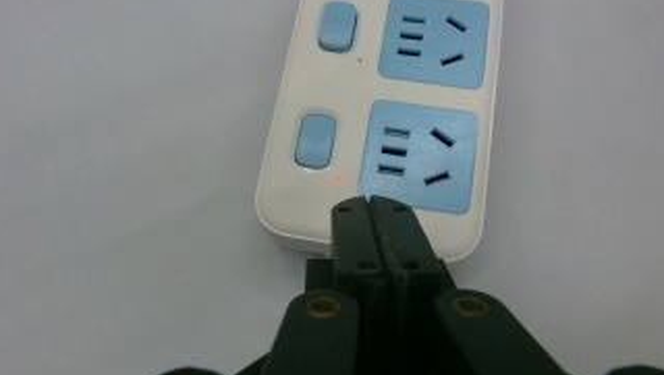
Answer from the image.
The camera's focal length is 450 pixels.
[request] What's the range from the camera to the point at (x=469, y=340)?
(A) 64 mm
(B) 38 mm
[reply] A
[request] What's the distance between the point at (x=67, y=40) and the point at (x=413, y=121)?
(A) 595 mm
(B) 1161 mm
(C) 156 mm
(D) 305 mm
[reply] C
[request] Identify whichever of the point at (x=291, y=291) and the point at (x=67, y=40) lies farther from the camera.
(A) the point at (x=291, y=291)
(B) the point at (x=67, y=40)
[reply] B
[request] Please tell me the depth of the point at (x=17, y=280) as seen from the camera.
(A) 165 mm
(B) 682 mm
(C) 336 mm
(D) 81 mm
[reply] A
